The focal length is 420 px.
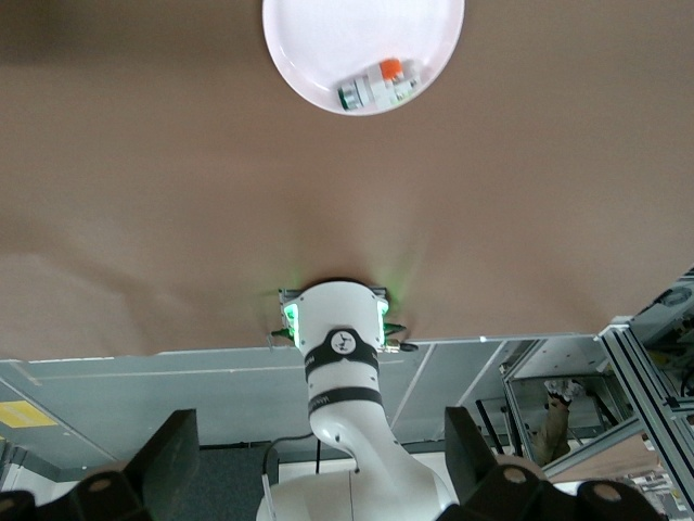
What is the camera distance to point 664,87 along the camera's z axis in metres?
0.486

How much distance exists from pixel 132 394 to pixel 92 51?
2.811 meters

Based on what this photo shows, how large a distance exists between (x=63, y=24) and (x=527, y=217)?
61.1 centimetres

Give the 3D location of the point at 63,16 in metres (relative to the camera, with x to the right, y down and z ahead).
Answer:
(-0.256, -0.220, 0.374)

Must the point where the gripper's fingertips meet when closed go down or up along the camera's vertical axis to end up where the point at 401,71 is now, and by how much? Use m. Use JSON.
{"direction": "up", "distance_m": 0.252}

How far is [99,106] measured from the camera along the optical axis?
0.440 meters

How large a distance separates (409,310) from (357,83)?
1.596 ft

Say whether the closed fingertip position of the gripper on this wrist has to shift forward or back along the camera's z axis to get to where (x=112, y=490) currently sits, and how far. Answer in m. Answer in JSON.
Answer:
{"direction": "back", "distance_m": 0.063}

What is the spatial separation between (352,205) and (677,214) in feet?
1.730

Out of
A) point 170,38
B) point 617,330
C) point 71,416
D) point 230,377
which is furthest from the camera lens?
point 71,416

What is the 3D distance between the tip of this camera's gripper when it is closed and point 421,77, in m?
0.382

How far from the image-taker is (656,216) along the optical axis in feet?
2.187

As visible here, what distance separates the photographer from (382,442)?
56.1cm

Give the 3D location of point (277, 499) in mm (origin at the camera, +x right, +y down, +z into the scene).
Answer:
(-92, 302, 530)

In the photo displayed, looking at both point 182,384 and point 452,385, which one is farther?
point 452,385

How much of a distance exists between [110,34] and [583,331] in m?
1.025

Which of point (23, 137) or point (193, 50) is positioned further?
point (23, 137)

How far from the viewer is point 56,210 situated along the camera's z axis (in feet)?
1.776

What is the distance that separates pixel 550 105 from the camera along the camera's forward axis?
491 mm

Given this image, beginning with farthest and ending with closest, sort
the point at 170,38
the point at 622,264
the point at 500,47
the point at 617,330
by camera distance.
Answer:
1. the point at 617,330
2. the point at 622,264
3. the point at 500,47
4. the point at 170,38

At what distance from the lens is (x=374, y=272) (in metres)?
0.711

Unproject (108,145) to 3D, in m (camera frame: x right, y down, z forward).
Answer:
(-0.275, -0.133, 0.476)

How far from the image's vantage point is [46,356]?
0.820m

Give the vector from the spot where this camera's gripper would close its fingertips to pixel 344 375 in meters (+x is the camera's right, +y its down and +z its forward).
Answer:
(0.003, 0.106, 0.455)

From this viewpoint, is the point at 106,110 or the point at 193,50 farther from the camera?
the point at 106,110

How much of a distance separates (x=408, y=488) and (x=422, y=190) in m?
0.386

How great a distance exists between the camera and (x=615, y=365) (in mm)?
1068
